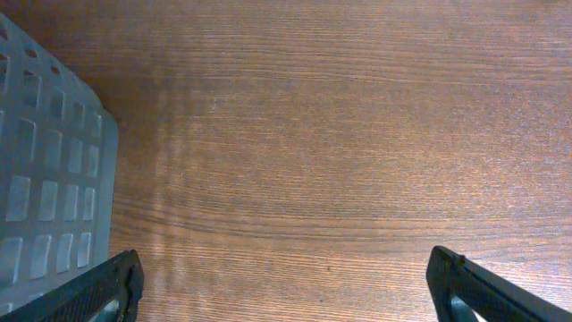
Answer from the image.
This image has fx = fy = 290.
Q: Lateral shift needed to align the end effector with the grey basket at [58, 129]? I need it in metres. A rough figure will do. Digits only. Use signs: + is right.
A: -0.17
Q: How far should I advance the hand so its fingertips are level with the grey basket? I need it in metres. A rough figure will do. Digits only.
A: 0.13
